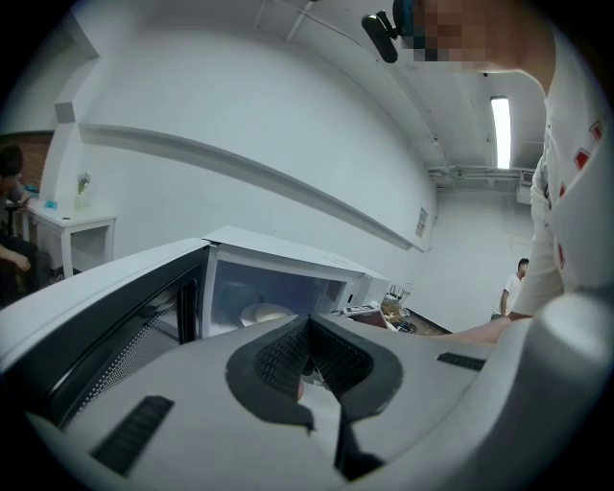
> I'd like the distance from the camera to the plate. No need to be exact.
Close to 0.3 m.
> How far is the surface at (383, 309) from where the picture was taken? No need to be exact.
Approximately 2.2 m.
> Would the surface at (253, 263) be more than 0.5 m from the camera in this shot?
no
